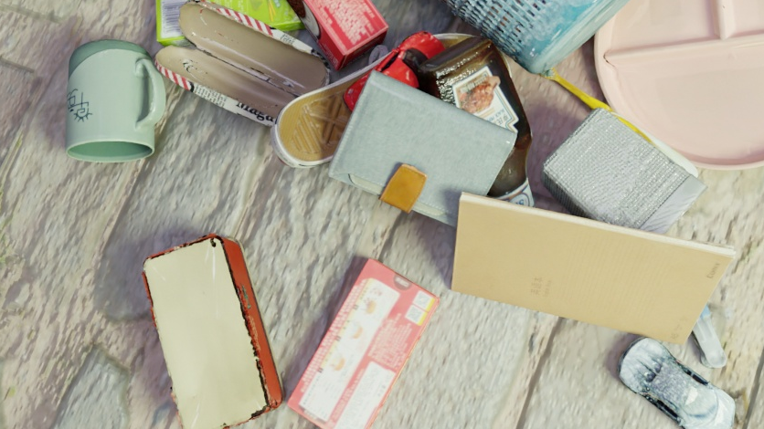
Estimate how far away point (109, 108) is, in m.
0.777
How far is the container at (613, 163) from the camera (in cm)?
73.9
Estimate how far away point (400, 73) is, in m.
0.717
